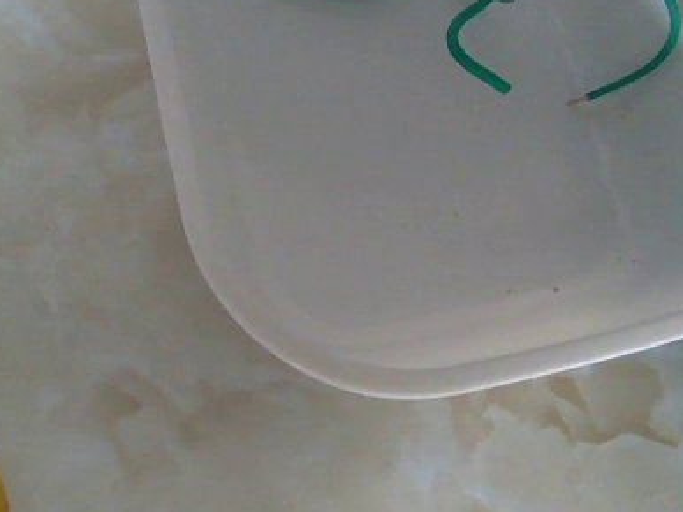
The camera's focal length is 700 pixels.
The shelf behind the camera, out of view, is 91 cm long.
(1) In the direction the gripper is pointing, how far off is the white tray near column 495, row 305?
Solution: 0.117 metres
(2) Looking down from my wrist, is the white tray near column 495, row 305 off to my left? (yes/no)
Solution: no
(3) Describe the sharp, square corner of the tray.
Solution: The tray's visible corner is rounded, not sharp and square.
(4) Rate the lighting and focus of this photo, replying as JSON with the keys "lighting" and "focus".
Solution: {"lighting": "dim", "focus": "slightly soft"}
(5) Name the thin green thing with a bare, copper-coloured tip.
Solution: A piece of insulated wire
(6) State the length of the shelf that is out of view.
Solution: 91 cm
